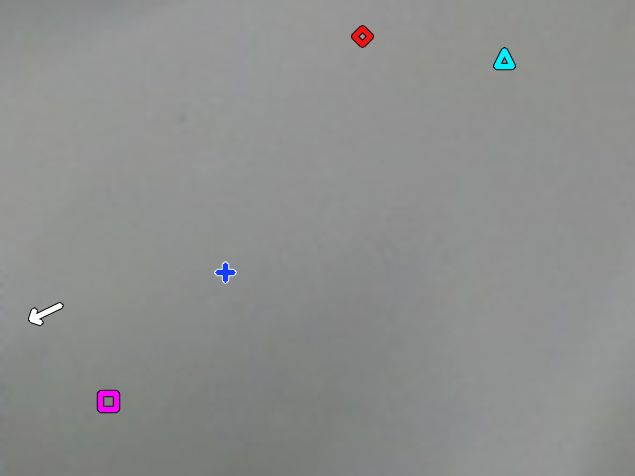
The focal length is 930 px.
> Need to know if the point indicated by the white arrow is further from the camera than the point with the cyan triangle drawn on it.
No.
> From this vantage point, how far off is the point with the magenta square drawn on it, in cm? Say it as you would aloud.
Fourteen centimetres.
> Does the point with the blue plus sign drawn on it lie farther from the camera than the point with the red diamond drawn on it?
No.
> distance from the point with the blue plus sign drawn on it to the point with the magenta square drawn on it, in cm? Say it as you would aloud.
Three centimetres.
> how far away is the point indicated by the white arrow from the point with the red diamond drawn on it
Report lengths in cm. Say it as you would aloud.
Nine centimetres.
